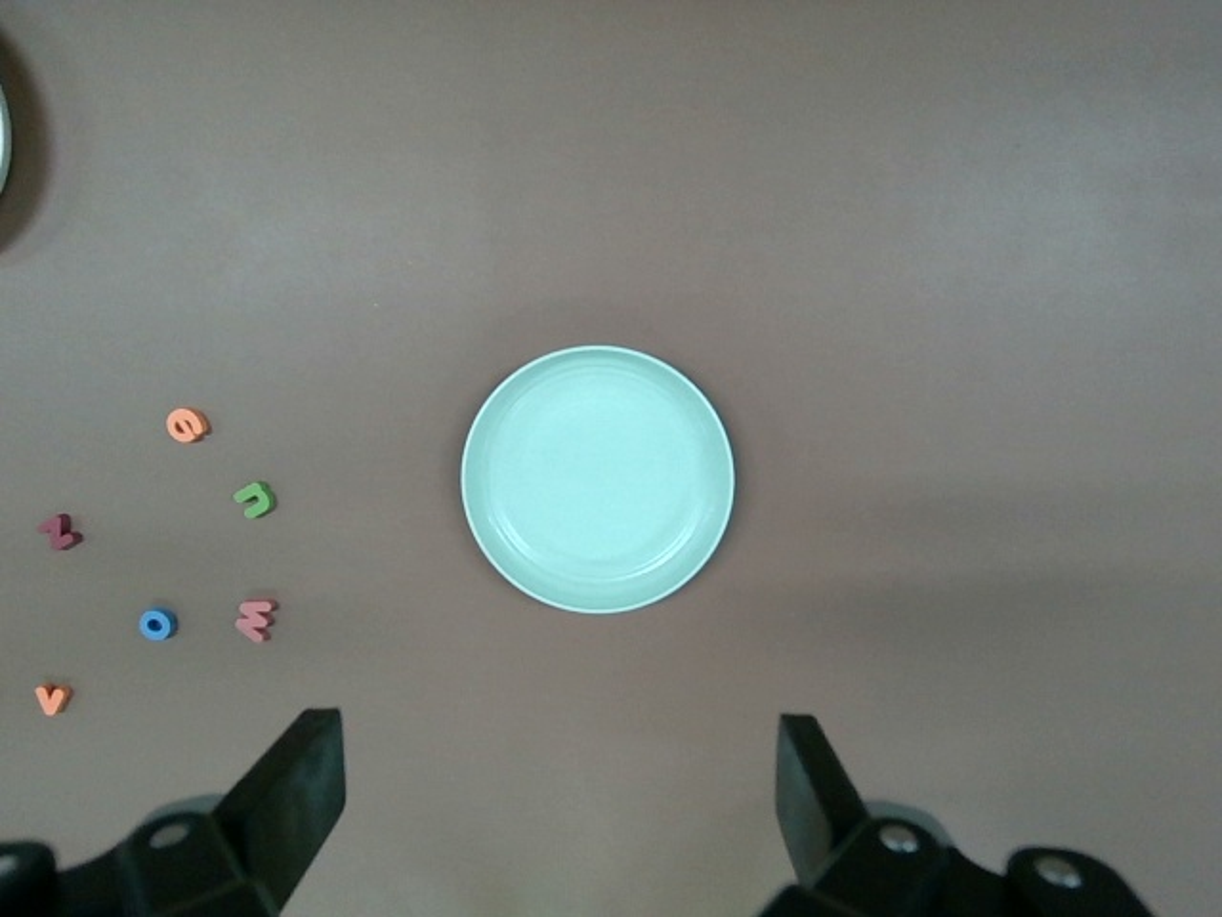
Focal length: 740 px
how wide the blue plate near (596, 457) is (mm)? No need to be exact.
Answer: About 198 millimeters
